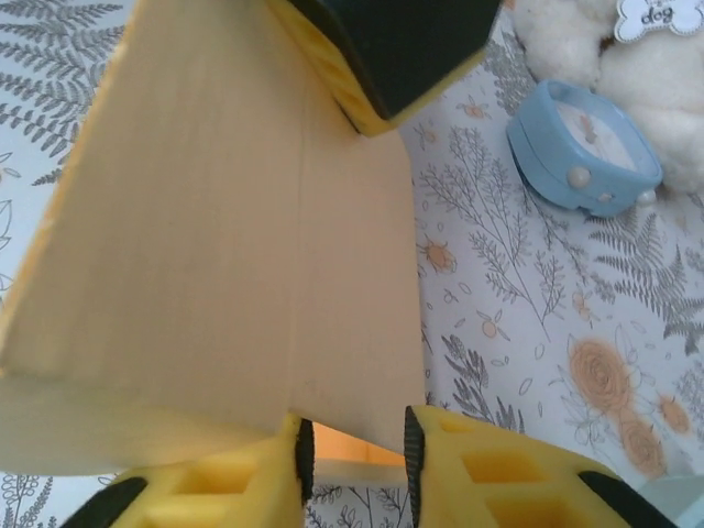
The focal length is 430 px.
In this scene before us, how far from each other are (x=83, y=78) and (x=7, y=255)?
0.100 m

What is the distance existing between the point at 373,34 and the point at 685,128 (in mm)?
319

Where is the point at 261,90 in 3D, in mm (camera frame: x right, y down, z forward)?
(-19, -34, 85)

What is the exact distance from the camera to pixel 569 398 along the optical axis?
9.26 inches

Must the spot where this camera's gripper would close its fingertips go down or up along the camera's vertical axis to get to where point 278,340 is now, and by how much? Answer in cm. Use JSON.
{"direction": "up", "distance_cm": 2.2}

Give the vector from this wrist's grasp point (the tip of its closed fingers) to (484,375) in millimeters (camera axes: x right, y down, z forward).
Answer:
(66, 22, 129)

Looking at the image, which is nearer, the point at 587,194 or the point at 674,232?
the point at 587,194

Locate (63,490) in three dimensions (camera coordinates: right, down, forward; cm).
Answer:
(-9.8, 7.6, 14.3)

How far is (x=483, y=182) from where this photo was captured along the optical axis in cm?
28.7

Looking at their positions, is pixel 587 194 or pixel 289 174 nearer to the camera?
pixel 289 174

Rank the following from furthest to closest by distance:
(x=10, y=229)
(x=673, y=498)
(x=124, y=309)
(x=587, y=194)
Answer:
(x=587, y=194), (x=673, y=498), (x=10, y=229), (x=124, y=309)

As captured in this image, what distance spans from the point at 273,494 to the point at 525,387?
0.201 meters

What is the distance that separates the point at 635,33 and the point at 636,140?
0.247 ft

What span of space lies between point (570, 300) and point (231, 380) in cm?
25.6

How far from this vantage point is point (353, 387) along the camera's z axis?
10.3cm

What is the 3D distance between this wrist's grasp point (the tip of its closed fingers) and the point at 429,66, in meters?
0.083

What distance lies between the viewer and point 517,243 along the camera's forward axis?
273 mm

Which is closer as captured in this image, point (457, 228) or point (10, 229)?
point (10, 229)

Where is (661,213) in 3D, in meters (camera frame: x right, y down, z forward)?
(0.252, -0.041, 0.349)

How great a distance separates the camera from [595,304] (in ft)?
0.902

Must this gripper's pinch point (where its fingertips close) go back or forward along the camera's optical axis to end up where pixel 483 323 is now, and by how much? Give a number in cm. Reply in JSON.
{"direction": "forward", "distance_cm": 14.3}

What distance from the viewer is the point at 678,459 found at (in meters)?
0.244

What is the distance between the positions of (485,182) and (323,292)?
0.725ft

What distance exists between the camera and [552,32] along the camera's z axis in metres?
0.337

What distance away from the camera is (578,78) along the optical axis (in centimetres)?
33.3

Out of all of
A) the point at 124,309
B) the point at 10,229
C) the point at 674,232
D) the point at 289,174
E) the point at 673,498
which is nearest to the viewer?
the point at 124,309

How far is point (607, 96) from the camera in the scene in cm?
33.0
